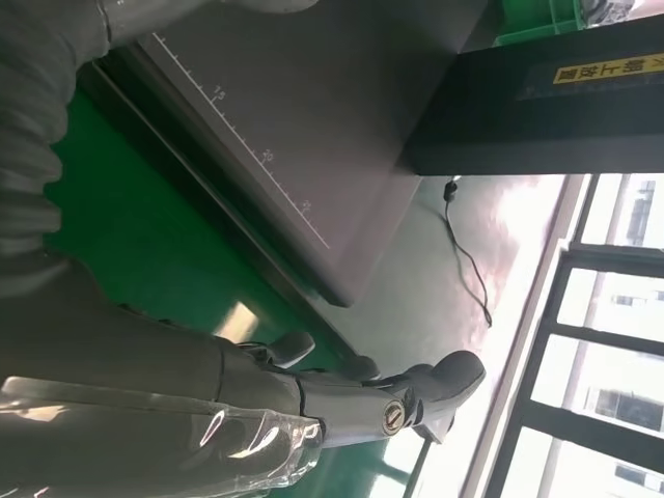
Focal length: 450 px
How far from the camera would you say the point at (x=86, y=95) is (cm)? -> The depth is 26.5 centimeters.
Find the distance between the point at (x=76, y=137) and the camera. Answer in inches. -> Around 10.5 inches.
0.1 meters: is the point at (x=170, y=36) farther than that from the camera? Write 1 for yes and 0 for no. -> 1
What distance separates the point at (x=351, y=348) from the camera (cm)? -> It's roughly 39.3 centimeters from the lens.
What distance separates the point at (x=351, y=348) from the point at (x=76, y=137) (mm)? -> Around 256 millimeters.
